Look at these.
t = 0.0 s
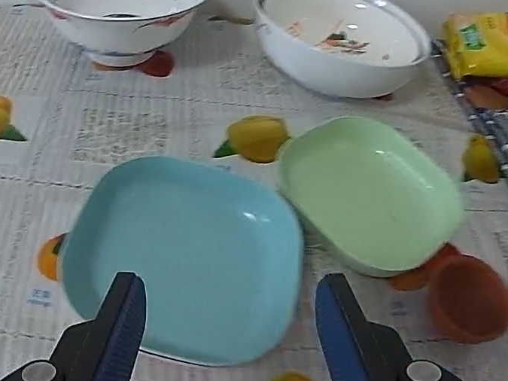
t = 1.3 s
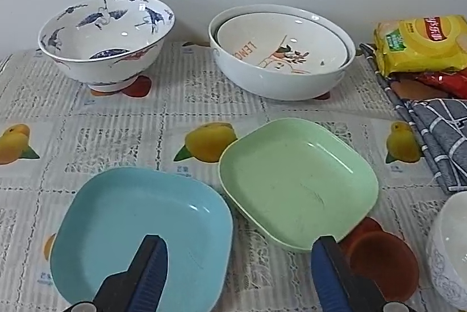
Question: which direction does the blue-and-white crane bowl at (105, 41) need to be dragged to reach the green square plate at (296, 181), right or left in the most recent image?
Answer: Right.

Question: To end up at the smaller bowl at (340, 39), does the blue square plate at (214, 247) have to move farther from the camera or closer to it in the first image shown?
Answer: Farther.

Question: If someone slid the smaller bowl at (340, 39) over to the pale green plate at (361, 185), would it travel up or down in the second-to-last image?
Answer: Down.

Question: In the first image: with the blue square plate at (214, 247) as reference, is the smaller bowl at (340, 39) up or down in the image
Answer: Up.

